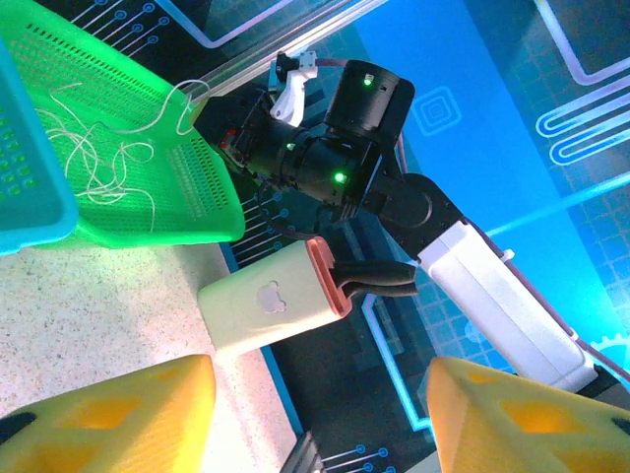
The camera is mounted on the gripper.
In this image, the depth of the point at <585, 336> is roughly 64.1 centimetres.
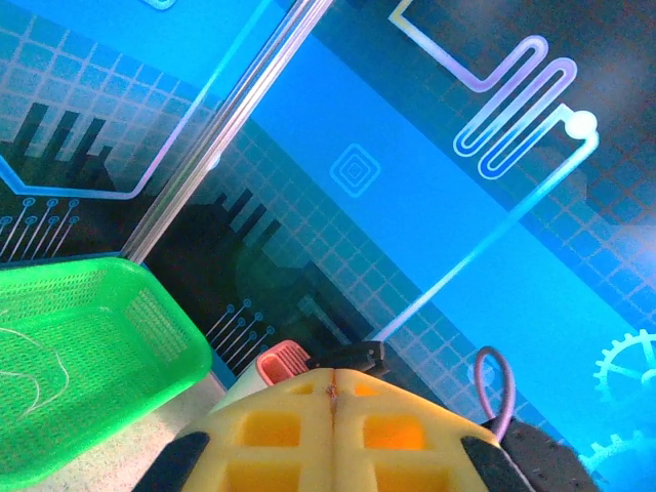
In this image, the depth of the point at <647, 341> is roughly 57.0 centimetres.
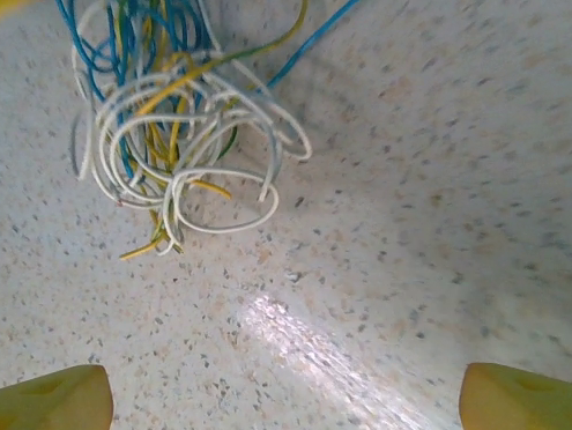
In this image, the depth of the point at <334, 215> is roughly 15.6 centimetres.
